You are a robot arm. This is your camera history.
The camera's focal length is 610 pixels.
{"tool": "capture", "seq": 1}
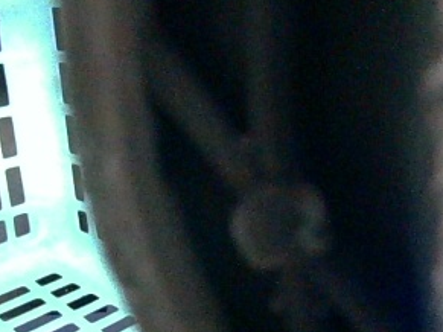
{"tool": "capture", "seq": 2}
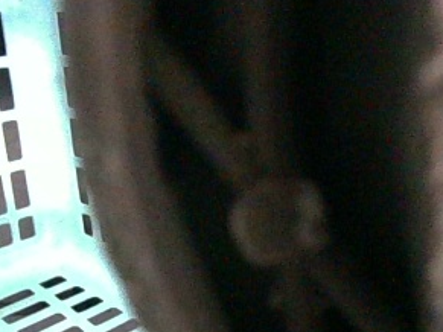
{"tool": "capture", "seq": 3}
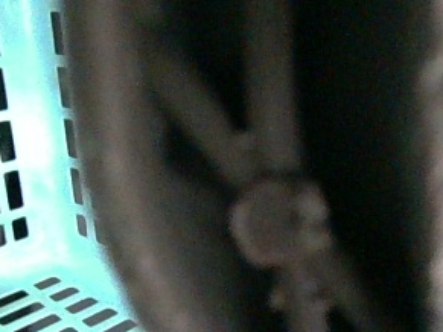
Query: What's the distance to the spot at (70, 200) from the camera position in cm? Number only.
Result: 33.9
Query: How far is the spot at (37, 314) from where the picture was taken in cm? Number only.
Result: 30.6
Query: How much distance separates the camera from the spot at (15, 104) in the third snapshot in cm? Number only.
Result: 31.9
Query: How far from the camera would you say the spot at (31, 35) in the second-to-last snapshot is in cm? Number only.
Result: 33.4
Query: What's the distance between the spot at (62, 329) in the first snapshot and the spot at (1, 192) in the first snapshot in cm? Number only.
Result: 8.3
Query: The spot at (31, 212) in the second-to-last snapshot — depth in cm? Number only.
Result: 35.7
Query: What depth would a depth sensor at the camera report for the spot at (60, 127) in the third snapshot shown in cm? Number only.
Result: 32.8
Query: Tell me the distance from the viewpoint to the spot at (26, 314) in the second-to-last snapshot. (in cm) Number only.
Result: 32.5
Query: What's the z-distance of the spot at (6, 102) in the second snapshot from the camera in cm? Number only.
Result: 34.0
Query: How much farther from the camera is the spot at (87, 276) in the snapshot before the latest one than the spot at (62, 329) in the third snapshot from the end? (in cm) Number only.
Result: 5.2
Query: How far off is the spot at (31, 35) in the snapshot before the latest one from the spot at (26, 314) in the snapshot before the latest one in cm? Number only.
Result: 14.6
